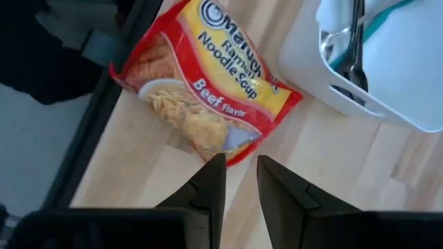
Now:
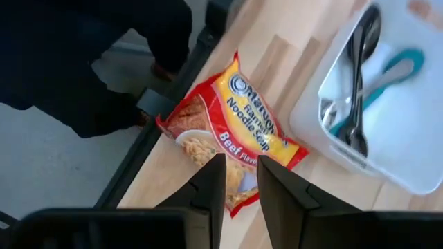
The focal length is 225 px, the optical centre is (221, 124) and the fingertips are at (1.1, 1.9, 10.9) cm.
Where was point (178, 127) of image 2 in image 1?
[138, 78]
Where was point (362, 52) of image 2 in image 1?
out of view
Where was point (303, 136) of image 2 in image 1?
[296, 78]
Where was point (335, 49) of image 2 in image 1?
out of view
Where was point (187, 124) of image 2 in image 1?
[149, 72]
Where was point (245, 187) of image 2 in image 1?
[231, 144]
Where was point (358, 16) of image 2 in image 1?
out of view
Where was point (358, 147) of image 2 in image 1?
[358, 86]
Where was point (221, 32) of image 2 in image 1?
out of view
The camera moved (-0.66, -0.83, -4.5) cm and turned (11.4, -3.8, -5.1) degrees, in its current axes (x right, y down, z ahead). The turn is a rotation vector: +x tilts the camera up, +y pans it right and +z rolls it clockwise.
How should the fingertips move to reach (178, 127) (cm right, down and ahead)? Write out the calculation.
Match in image 1: (138, 78)
Lens distortion: small
Corrected for the turn = (138, 78) rotated by (-11.4, 3.8, 5.1) degrees = (159, 118)
Disparity in x = 159 − 178 = -19 px
Pixels from centre = 159 − 221 = -62 px
Depth = (focal length × move right − pixels from centre × move ahead) ÷ disparity = (225 × (-0.66) − (-62) × (-4.5)) ÷ (-19) = (-148.5 − 279) ÷ (-19) = -427.5 ÷ (-19) = 22.5 cm
Right of the camera = (x − centre x) × depth ÷ focal length = (178 − 221) × 22.5 ÷ 225 = -4.3 cm
Down from the camera = (y − centre y) × depth ÷ focal length = (127 − 124) × 22.5 ÷ 225 = 0.3 cm
From the fingertips = (right, down, depth) − fingertips = (-4.3, 0.3, 22.5) − (1.1, 1.9, 10.9) = (-5.4, -1.6, 11.6) cm
Between the fingers? no
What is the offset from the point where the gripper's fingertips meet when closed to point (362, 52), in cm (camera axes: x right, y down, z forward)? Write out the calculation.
Match in image 1: out of view, so can't triangulate
Estimated depth ≈ 27.6 cm
Right of the camera = (x − centre x) × depth ÷ focal length = (362 − 221) × 27.6 ÷ 225 = 17.3 cm
Down from the camera = (y − centre y) × depth ÷ focal length = (52 − 124) × 27.6 ÷ 225 = -8.8 cm
From the fingertips = (right, down, depth) − fingertips = (17.3, -8.8, 27.6) − (1.1, 1.9, 10.9) = (16.2, -10.7, 16.7) cm
Between the fingers? no
